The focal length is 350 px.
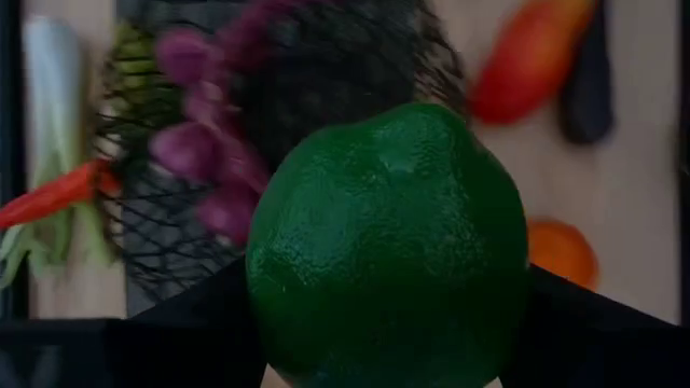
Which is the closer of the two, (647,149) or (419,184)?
(419,184)

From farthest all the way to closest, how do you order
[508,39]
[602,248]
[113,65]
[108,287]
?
[108,287]
[113,65]
[602,248]
[508,39]

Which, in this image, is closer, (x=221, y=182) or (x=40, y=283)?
(x=221, y=182)

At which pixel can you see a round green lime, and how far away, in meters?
(389, 243), 0.061 meters

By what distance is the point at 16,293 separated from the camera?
1.490 ft

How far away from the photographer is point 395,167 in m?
0.062

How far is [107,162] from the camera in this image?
40.0 centimetres

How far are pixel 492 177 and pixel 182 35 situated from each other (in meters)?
0.312

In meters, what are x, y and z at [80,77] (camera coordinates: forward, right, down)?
(0.415, -0.322, -0.145)

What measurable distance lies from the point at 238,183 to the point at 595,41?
30.6cm

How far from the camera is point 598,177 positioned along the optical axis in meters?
0.298

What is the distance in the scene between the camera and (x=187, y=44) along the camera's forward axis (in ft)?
0.953

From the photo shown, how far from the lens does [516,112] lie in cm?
27.5

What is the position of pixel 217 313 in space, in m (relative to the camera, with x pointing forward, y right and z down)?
(0.062, -0.023, 0.021)

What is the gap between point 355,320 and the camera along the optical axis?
6.4 cm

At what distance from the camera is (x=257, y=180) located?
0.286 meters

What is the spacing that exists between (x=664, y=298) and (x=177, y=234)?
46.4 centimetres

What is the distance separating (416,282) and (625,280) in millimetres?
328
